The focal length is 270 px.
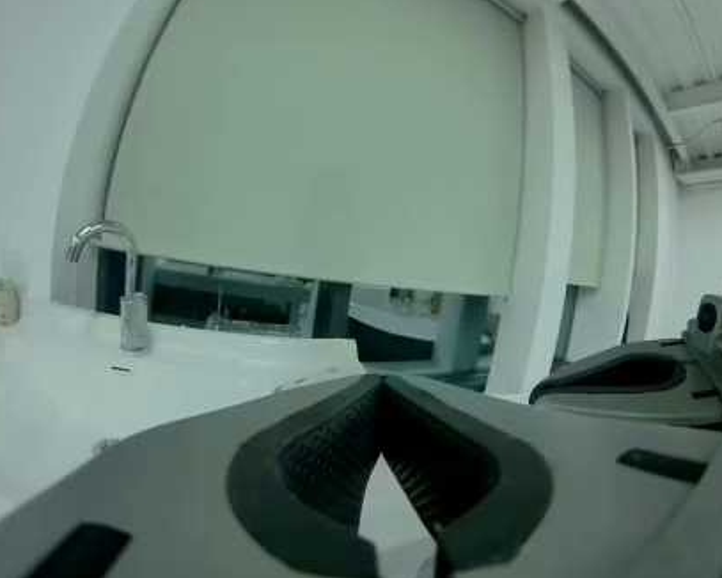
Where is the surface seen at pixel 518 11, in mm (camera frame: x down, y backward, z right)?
(-1541, -871, 897)

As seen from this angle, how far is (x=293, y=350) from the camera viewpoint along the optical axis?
61.7 cm

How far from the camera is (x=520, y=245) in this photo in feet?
3.564

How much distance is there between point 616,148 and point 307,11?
2.156m

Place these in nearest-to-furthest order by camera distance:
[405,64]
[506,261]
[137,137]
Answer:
1. [137,137]
2. [405,64]
3. [506,261]

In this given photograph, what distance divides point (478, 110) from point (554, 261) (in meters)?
0.736

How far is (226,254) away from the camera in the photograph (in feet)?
2.302

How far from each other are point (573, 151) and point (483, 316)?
101.1cm

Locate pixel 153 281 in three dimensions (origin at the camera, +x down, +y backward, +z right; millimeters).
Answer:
(-7, -1094, -972)

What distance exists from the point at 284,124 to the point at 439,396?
0.823m

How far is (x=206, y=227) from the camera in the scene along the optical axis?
671mm

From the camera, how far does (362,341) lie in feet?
5.136

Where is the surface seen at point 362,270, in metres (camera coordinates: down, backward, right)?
(-0.058, -0.847, 0.005)

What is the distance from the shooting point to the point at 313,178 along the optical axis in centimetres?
74.0

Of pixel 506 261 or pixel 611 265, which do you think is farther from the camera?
pixel 611 265

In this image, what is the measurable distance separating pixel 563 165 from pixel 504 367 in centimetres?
98.1

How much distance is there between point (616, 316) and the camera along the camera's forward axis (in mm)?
1385

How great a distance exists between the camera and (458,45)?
814 millimetres

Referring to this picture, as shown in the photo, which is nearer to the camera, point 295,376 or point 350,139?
point 295,376

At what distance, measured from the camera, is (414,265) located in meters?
0.908

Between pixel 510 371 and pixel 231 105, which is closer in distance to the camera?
pixel 231 105

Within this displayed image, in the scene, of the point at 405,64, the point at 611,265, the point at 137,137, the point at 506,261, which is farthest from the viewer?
the point at 611,265

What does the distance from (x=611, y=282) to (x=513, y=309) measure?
3.496 feet
